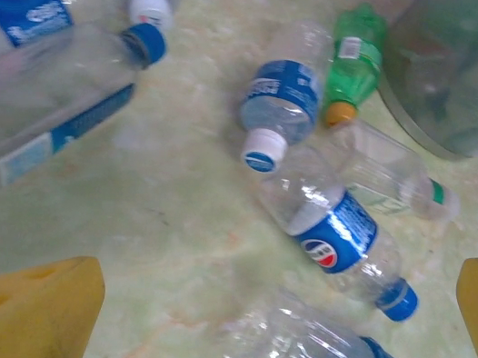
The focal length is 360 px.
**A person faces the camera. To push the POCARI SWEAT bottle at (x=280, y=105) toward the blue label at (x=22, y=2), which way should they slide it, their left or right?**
right

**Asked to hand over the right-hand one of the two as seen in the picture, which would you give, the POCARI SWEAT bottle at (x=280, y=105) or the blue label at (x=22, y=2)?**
the POCARI SWEAT bottle

